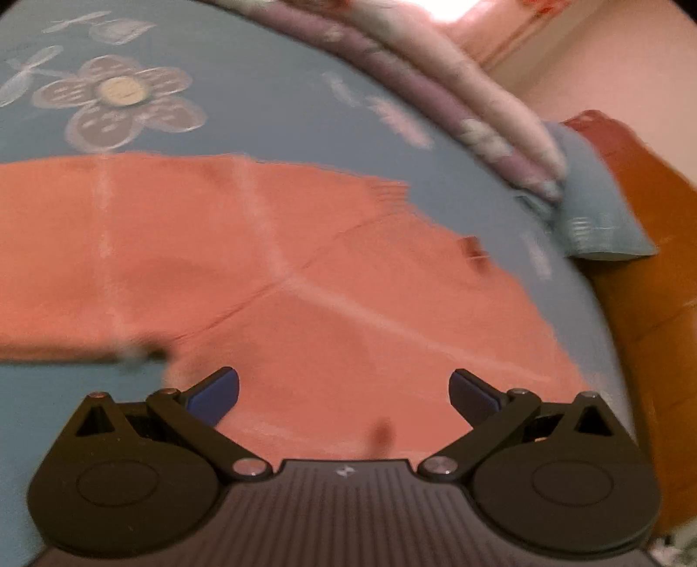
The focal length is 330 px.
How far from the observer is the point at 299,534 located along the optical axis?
4.3 cm

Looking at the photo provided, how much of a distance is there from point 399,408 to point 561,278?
0.86 metres

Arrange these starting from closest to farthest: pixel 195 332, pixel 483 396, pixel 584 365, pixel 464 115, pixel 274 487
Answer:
pixel 274 487 < pixel 483 396 < pixel 195 332 < pixel 584 365 < pixel 464 115

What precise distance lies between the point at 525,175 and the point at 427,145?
0.42 meters

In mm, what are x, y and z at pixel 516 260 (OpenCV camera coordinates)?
(325, -62, 549)

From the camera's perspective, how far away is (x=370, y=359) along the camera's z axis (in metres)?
0.20

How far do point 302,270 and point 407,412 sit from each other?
113 millimetres

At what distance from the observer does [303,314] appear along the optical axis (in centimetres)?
18.4

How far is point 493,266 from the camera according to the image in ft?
1.45

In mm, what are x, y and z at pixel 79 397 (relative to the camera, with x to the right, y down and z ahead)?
(-112, 44, 97)

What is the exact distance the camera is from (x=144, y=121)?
19.6 centimetres

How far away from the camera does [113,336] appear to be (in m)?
0.11

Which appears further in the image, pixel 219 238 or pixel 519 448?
pixel 219 238

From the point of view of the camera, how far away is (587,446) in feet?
0.18

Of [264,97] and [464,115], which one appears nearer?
[264,97]

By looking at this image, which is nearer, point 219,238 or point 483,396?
point 483,396

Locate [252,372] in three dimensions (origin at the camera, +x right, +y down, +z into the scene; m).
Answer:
(-0.044, 0.037, 0.147)

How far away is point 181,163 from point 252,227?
0.07 m

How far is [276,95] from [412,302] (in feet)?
0.98

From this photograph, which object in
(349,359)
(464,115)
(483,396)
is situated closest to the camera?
(483,396)

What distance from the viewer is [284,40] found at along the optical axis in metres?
0.51

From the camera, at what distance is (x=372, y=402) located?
0.602ft

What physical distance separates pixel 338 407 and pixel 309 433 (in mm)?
25
